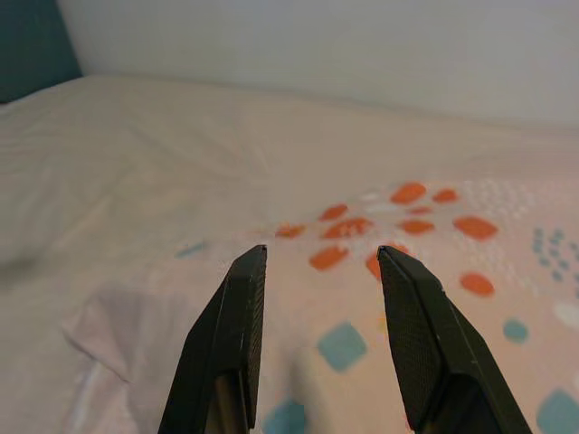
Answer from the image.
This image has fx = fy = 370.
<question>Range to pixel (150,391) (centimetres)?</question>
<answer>Around 23.6 cm.</answer>
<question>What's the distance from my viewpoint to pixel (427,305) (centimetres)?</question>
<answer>Roughly 8.0 cm from the viewpoint.</answer>
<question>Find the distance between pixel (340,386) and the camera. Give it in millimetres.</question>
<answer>Maybe 191 mm.</answer>
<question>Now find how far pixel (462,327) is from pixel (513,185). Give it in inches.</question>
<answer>approx 12.0 in</answer>
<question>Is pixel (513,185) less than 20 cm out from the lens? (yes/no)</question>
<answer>no</answer>
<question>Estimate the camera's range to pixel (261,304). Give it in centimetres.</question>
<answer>Depth: 9.7 cm.</answer>
